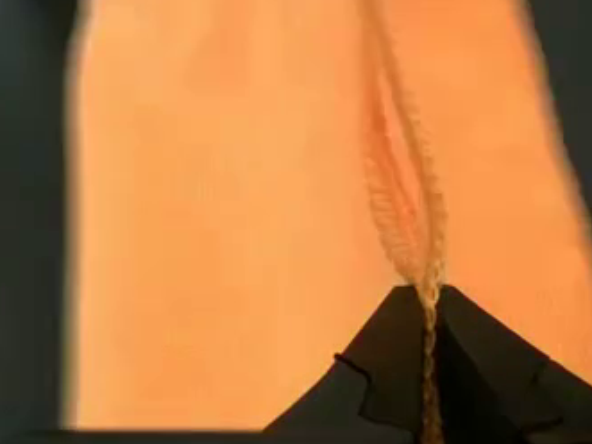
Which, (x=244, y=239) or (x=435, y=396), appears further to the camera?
(x=244, y=239)

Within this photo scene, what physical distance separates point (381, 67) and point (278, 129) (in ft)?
0.126

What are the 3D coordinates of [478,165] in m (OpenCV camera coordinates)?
(0.056, -0.017, 0.171)

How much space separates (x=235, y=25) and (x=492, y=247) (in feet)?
0.386

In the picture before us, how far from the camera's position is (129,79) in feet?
0.708

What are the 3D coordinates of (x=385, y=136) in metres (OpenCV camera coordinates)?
(0.027, -0.026, 0.173)

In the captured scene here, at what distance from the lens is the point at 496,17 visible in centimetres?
19.0

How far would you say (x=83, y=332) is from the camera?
0.191 meters

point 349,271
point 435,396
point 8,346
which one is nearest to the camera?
point 435,396

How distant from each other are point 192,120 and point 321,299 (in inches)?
3.07

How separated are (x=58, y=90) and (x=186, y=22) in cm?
5.7

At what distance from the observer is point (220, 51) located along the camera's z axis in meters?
0.206

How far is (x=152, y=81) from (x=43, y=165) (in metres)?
0.050

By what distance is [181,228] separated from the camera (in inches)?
7.51

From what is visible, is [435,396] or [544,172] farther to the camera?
[544,172]

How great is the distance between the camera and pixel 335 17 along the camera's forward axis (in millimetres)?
194

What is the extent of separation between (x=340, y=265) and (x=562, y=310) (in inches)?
2.51

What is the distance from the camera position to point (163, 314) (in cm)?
18.4

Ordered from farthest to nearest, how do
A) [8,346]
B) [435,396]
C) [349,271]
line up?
1. [8,346]
2. [349,271]
3. [435,396]

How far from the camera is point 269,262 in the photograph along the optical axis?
0.176 metres

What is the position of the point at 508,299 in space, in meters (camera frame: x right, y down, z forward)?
(0.060, 0.022, 0.157)

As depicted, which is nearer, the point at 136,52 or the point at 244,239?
the point at 244,239

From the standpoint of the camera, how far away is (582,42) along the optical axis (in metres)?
0.189
